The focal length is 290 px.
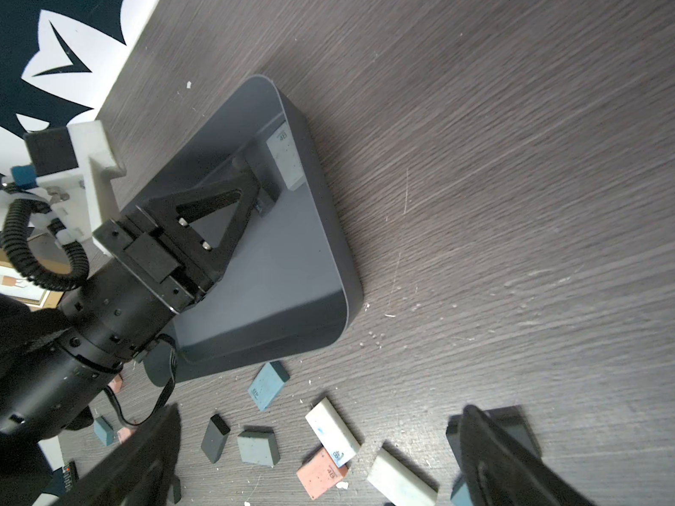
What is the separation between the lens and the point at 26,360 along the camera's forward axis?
0.157 m

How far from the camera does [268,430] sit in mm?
283

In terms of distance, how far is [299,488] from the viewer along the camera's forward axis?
10.53 inches

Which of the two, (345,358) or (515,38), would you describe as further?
(345,358)

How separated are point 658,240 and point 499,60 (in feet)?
0.382

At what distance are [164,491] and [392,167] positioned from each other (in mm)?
193

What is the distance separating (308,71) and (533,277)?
211 mm

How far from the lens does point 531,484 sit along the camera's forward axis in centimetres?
6.2

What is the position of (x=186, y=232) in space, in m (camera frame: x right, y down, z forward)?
(-0.099, -0.012, 0.184)

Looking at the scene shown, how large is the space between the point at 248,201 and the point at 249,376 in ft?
0.577

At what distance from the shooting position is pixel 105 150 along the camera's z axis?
186mm

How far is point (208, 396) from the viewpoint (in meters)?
0.331

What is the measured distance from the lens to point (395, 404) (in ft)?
0.698

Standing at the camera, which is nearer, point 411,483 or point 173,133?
point 411,483

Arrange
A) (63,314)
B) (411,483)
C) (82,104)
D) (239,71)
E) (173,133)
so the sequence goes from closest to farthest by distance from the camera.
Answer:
(63,314), (411,483), (239,71), (173,133), (82,104)

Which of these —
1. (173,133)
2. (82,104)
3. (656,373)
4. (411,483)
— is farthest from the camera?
(82,104)

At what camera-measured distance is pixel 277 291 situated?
0.260m

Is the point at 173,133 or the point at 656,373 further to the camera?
the point at 173,133

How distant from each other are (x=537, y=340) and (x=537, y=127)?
110 millimetres

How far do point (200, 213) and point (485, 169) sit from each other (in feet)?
0.632

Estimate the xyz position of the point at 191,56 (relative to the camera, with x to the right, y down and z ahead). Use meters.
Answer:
(-0.160, -0.199, 0.306)

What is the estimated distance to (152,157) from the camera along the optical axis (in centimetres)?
36.0

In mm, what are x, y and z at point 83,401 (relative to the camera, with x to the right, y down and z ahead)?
(-157, 86, 170)
